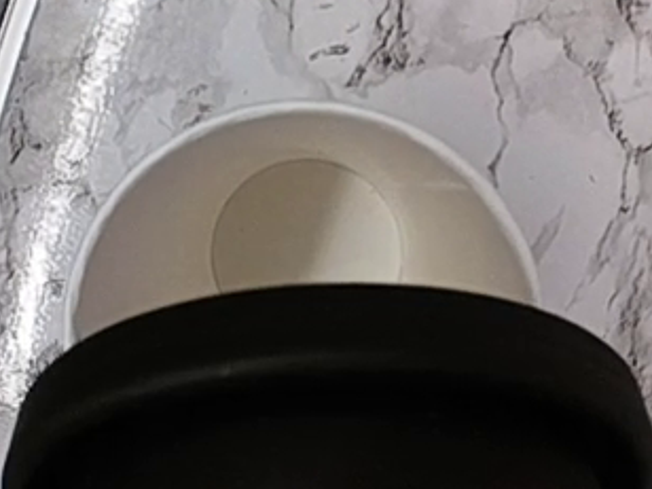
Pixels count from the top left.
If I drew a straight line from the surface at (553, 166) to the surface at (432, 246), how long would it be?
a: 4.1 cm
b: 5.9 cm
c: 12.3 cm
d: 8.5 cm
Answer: b
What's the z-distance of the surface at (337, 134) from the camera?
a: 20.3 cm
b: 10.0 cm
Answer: a
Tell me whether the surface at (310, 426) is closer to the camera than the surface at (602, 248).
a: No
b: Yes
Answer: b
